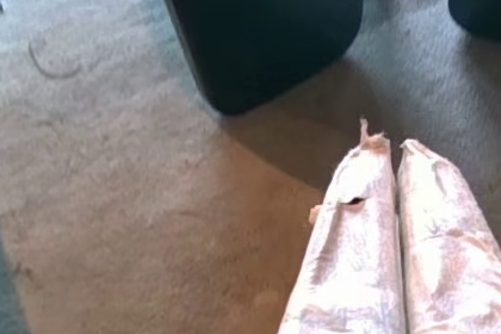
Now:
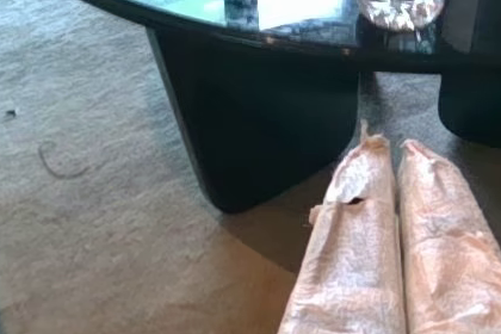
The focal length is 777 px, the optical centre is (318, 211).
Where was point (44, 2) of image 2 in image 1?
out of view
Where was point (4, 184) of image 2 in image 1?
out of view
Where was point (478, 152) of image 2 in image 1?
[490, 50]
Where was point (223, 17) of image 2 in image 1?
out of view
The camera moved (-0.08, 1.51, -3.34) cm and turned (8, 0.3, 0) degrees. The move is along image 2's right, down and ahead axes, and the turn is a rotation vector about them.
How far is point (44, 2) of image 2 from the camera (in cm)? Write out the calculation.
In image 1: out of view, so can't triangulate
Depth ≈ 140.9 cm
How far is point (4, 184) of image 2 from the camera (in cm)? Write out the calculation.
In image 1: out of view, so can't triangulate
Depth ≈ 106.9 cm
